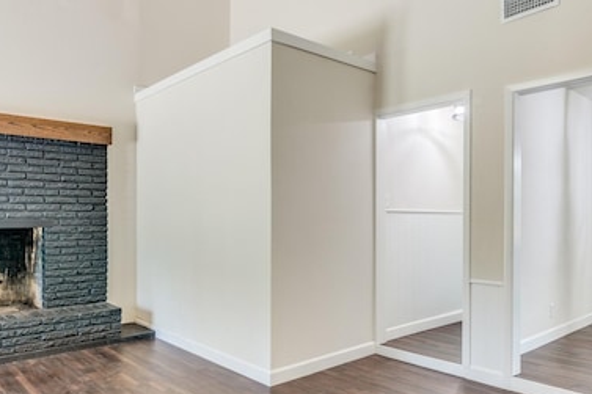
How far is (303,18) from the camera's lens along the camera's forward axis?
539 cm

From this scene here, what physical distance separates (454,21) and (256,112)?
1.77m

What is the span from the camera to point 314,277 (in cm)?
392

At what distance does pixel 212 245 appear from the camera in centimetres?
423

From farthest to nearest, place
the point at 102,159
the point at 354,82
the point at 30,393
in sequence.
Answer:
1. the point at 102,159
2. the point at 354,82
3. the point at 30,393

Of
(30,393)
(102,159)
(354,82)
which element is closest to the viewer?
(30,393)

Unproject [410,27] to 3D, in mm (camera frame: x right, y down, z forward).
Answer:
(1001, -1477, 4243)

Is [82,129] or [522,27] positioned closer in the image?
[522,27]

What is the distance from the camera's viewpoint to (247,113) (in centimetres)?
383

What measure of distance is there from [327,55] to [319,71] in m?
0.17

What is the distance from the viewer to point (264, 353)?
3643 millimetres

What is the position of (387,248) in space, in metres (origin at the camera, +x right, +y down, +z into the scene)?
(0.87, 0.50, 4.57)

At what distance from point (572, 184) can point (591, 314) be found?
1.58 meters

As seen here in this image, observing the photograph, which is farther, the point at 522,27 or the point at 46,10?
the point at 46,10

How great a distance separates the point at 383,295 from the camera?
4.48 meters

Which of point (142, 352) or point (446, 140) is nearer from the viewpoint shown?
point (142, 352)

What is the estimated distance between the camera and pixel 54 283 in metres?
4.87

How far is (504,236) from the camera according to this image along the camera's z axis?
3587 mm

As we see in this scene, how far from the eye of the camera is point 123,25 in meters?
5.45

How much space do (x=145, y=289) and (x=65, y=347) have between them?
1028 mm

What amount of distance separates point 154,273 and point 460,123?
3809 millimetres

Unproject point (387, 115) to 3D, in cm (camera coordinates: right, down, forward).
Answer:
(83, -74, 441)

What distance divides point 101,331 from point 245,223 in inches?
81.4
